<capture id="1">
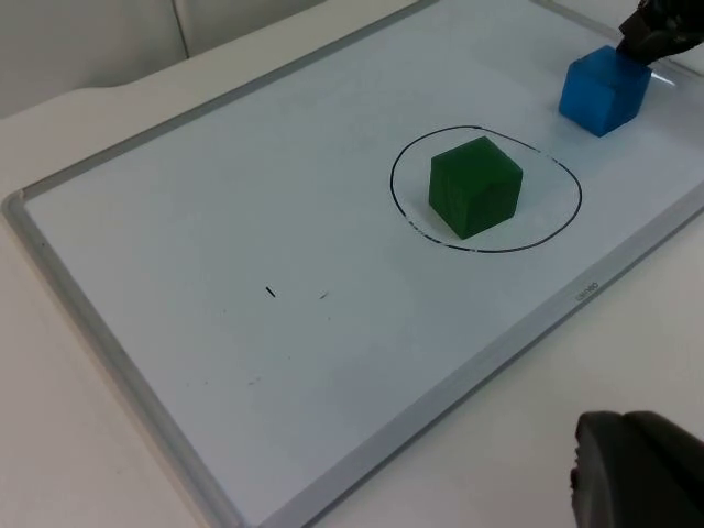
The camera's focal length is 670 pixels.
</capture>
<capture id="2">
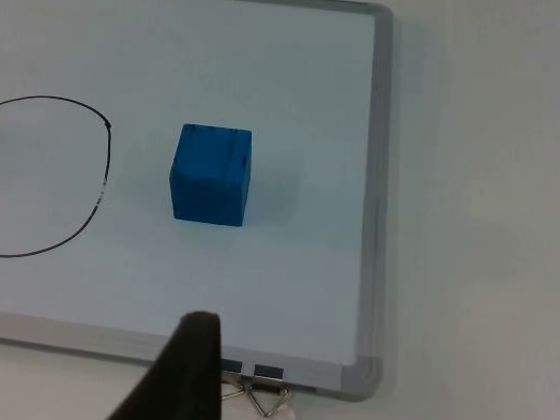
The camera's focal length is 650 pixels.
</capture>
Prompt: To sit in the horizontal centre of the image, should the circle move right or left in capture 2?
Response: right

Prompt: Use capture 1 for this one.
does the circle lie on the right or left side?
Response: right

